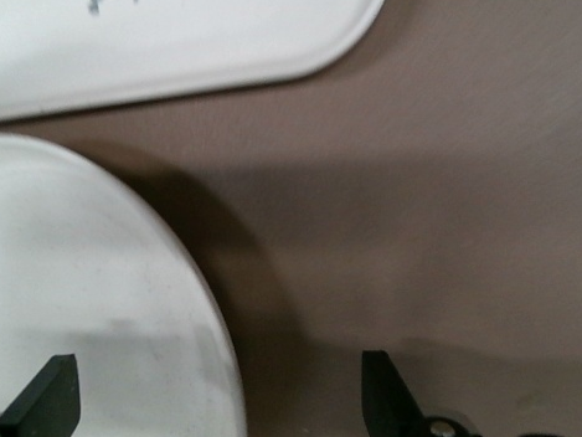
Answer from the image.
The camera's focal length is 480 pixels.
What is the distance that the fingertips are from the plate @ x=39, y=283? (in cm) About 9.8 cm
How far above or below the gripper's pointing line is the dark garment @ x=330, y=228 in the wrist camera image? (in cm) The camera can't see the dark garment from here.
